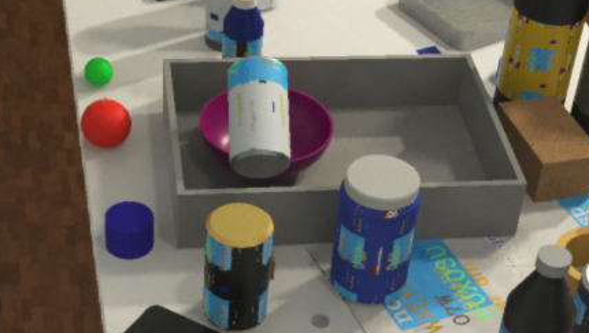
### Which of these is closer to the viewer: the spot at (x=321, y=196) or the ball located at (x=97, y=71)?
The spot at (x=321, y=196)

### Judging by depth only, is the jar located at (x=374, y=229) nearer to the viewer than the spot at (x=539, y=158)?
Yep

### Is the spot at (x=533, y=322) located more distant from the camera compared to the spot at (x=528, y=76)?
Nope

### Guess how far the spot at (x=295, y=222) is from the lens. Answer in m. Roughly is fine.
1.4 meters

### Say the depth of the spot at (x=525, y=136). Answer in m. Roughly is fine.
1.5 meters

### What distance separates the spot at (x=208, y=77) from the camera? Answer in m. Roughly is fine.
1.6 meters

